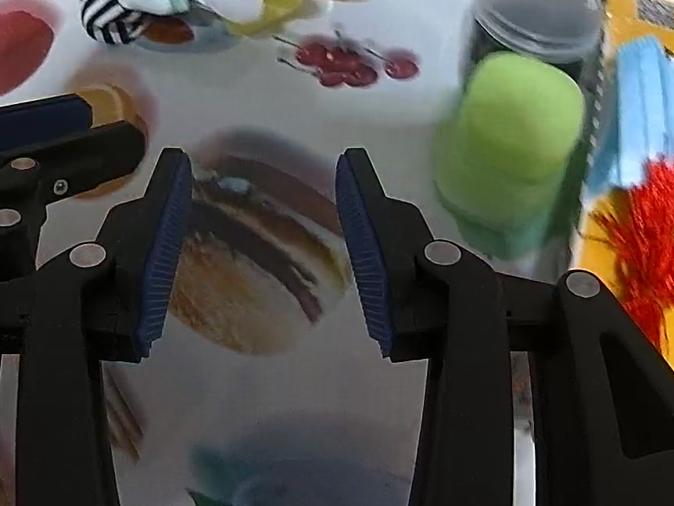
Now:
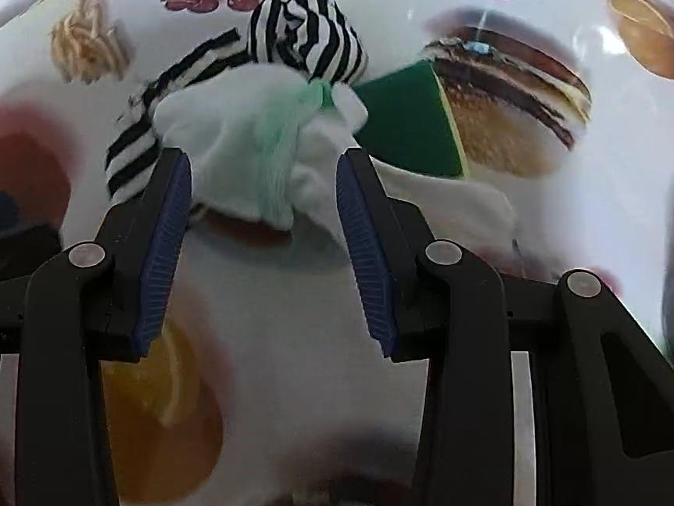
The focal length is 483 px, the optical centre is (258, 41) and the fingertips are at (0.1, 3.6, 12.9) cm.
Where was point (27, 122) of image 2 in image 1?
[23, 4]
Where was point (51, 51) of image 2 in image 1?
out of view
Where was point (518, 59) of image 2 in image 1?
out of view
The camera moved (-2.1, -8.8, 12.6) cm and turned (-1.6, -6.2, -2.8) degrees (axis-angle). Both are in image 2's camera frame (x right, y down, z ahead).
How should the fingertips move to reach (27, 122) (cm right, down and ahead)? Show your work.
Same point in image 1: (23, 4)
Lens distortion: too large to triangulate
Estimated depth ~ 23.0 cm
Right of the camera ~ -12.1 cm
Down from the camera ~ 4.2 cm
From the fingertips = (right, down, depth) - fingertips = (-12.1, 4.2, 23.0) - (0.1, 3.6, 12.9) = (-12.2, 0.6, 10.1) cm
Between the fingers? no
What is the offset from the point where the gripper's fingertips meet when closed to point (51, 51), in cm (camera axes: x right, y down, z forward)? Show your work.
Same point in image 1: out of view, so can't triangulate
Estimated depth ~ 26.6 cm
Right of the camera ~ -12.2 cm
Down from the camera ~ 0.6 cm
From the fingertips = (right, down, depth) - fingertips = (-12.2, 0.6, 26.6) - (0.1, 3.6, 12.9) = (-12.3, -3.0, 13.7) cm
Between the fingers? no
